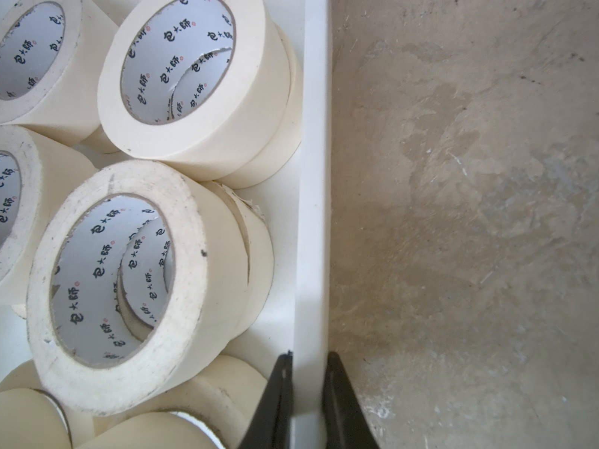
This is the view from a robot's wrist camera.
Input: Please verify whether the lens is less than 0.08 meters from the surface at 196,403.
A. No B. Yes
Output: A
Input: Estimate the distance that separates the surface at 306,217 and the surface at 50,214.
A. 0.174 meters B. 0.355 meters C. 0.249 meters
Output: A
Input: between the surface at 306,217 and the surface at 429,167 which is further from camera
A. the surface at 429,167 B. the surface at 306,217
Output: A
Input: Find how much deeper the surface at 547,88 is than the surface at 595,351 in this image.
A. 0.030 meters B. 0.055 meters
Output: A
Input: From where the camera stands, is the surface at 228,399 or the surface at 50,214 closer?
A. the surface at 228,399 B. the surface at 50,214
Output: A
